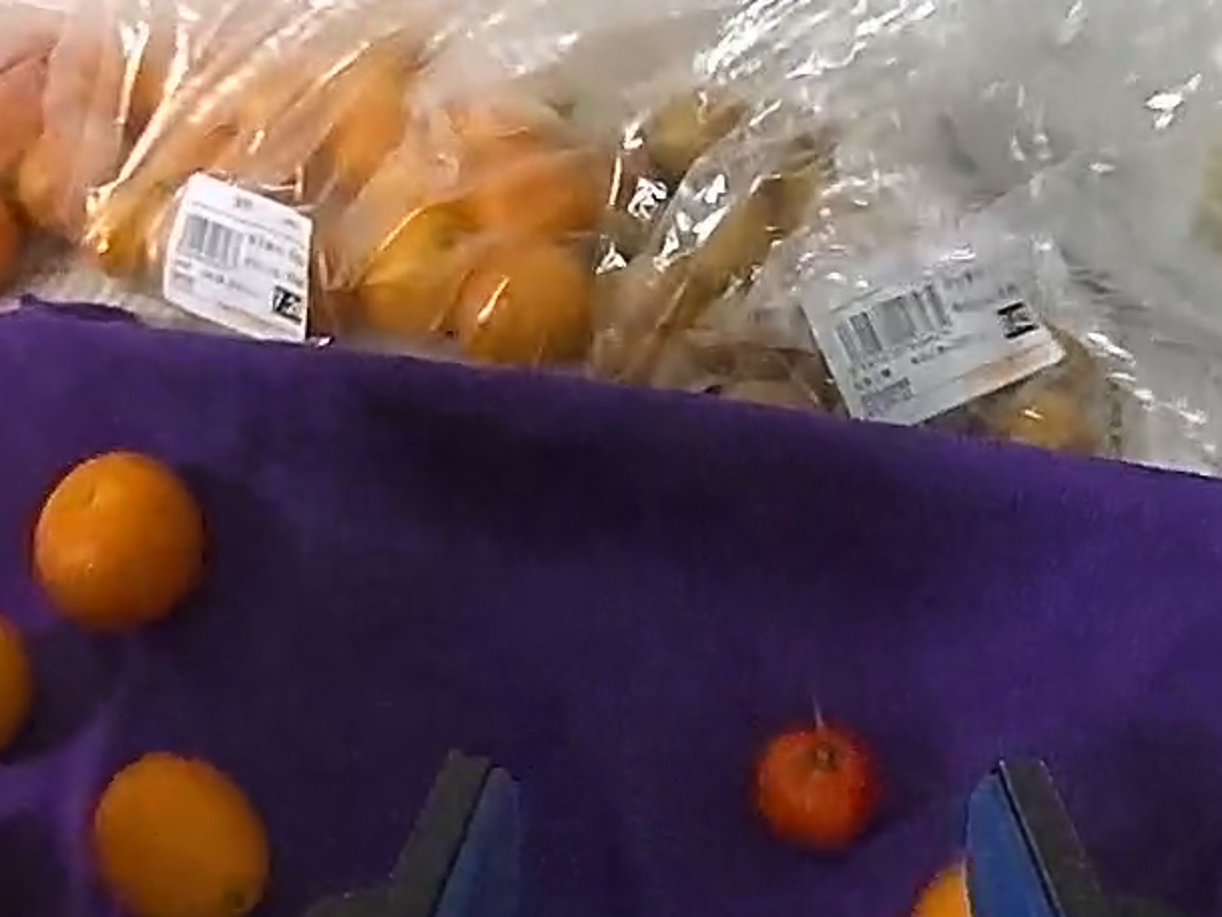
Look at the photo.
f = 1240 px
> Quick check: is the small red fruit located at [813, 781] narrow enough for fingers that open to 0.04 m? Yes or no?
Yes.
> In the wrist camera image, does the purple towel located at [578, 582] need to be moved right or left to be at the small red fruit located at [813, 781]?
Right.
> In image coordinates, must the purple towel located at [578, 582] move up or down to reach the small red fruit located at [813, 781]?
Down.
